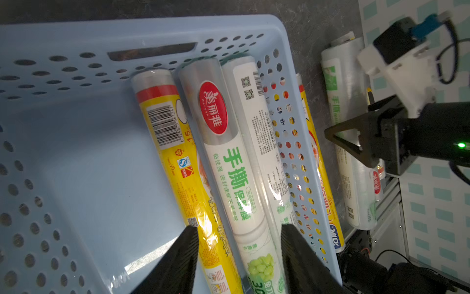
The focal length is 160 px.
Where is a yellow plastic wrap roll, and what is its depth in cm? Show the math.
Position in the image: (154, 86)
Edge pixels: (173, 190), (206, 177)
Size in the image = sqrt((206 - 173)^2 + (190 - 177)^2) = 35 px
True size ≈ 3.6 cm
Distance = focal length * true size / size in the image = 160 * 3.6 / 35 = 16.5 cm
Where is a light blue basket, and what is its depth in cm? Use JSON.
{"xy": [80, 167], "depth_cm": 15.8}
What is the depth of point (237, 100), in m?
0.190
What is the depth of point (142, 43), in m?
0.118
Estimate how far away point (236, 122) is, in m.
0.188
